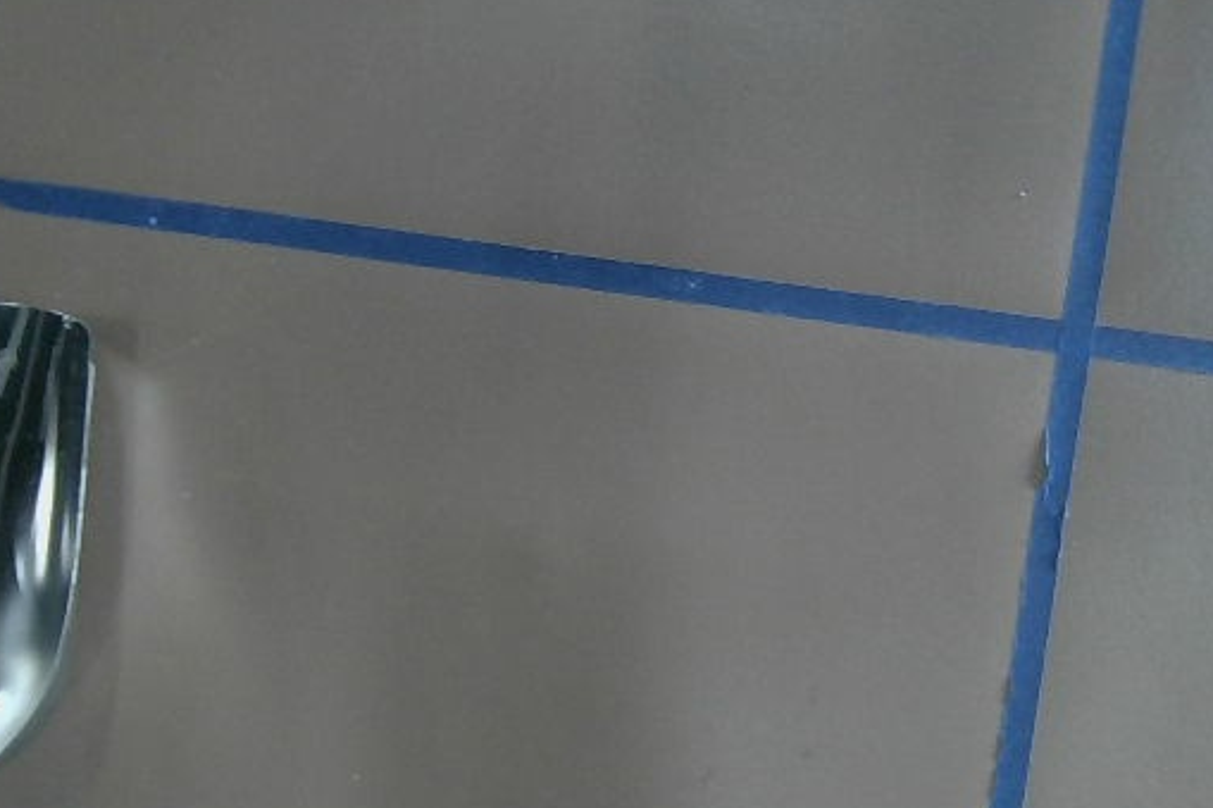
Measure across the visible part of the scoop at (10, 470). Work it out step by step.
Actual size ≈ 13.5 cm
Opposite edges: (10, 306), (10, 747)
Size in the image = 747 - 306 = 441 px
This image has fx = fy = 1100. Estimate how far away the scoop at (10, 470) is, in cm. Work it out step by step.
Depth = focal length × actual size / size in the image = 1100 × 13.5 / 441 = 33.7 cm
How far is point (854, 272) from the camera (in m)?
0.341
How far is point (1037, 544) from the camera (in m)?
0.341
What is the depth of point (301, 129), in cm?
34.5
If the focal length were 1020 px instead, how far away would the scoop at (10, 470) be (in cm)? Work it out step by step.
Depth = focal length × actual size / size in the image = 1020 × 13.5 / 441 = 31.2 cm
